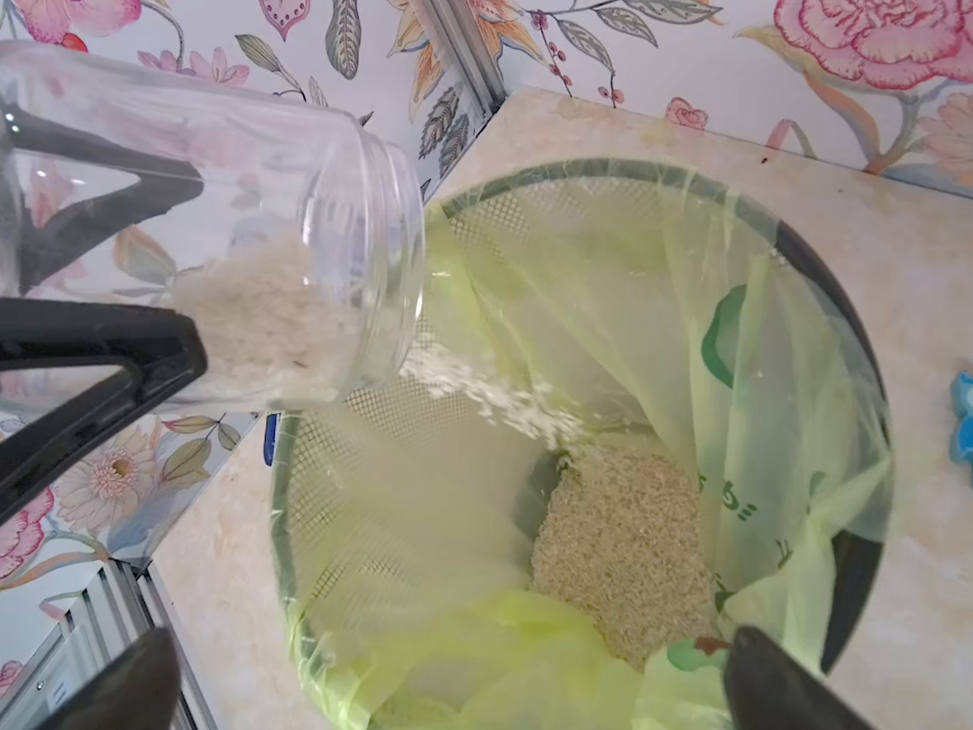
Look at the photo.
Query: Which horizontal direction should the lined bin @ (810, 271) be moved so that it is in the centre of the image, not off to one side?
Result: left
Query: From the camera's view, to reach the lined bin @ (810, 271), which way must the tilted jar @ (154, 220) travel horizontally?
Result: right
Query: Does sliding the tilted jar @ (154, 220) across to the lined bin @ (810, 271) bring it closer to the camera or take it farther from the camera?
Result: farther
